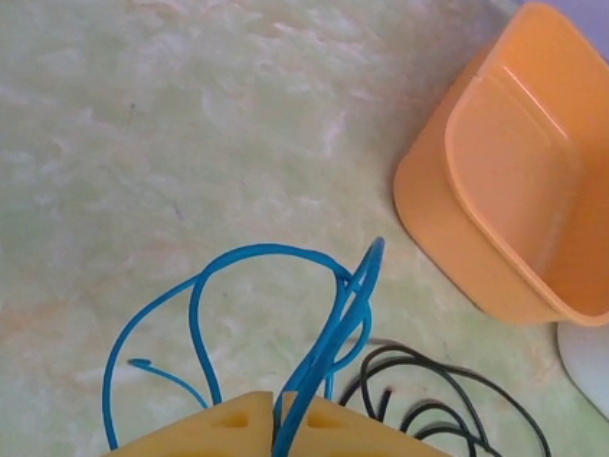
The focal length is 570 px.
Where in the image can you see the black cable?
(447, 372)

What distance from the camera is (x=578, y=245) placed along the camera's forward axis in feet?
1.42

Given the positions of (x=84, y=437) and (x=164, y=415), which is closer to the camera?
(x=84, y=437)

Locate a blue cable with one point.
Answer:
(331, 327)

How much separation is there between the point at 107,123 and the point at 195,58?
7.4cm

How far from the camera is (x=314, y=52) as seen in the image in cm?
38.6

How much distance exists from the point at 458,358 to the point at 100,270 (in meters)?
0.23

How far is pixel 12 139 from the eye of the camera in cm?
25.8

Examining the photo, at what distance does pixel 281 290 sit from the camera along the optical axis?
0.31 metres

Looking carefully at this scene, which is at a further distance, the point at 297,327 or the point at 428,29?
the point at 428,29

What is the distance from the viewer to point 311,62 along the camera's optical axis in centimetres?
38.1

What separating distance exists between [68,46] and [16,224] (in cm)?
10.2

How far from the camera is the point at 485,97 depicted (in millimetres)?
470

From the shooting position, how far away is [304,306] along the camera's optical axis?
0.32m

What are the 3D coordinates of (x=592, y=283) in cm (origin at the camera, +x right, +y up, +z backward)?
(19.1, -3.6, -38.8)

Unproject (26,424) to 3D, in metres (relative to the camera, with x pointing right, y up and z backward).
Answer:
(-0.114, -0.080, -0.226)

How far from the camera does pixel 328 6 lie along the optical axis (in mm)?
409

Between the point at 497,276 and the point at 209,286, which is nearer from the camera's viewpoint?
the point at 209,286

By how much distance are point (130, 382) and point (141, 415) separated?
0.051 ft
